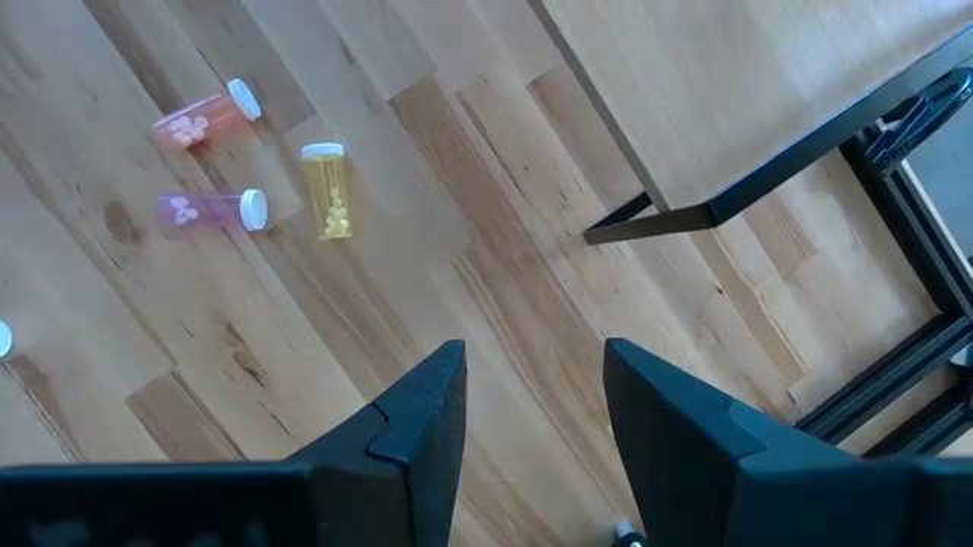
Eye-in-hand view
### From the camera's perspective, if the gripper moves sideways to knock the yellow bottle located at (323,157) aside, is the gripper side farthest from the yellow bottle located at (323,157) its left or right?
right

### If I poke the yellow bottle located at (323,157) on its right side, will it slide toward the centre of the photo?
no

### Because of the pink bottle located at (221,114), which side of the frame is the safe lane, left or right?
right

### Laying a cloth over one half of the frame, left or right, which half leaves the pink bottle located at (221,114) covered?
left

